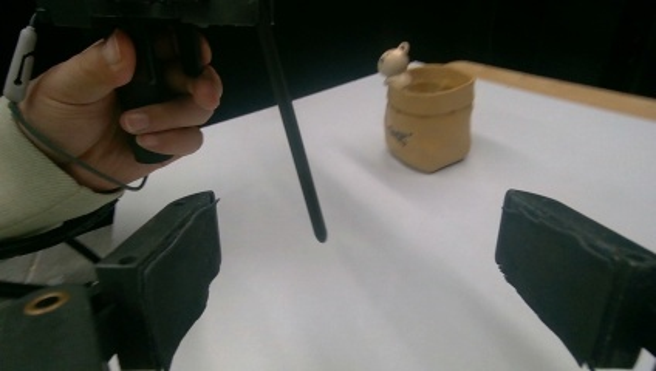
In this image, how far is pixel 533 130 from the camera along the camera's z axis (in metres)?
0.35

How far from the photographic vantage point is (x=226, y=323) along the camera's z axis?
0.21 m

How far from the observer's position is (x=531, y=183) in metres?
0.28

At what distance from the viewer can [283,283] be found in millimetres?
230

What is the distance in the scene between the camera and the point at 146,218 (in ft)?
1.05

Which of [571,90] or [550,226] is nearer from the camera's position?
[550,226]

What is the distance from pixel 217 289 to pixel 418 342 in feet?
0.45

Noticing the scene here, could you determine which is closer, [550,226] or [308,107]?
[550,226]

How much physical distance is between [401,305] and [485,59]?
4.824 feet

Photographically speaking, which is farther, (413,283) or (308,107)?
(308,107)

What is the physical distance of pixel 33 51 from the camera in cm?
17.3

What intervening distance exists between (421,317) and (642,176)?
0.22m

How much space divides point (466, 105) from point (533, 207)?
22.0 centimetres

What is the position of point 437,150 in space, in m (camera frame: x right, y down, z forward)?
(0.097, -0.031, 0.297)

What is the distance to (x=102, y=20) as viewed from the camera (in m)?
0.17

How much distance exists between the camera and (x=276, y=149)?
39.8 centimetres

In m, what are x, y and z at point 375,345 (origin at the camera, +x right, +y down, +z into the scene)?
(0.026, 0.088, 0.184)

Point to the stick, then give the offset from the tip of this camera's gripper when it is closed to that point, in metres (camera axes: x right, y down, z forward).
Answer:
(299, 155), offset (-0.021, -0.019, 0.030)
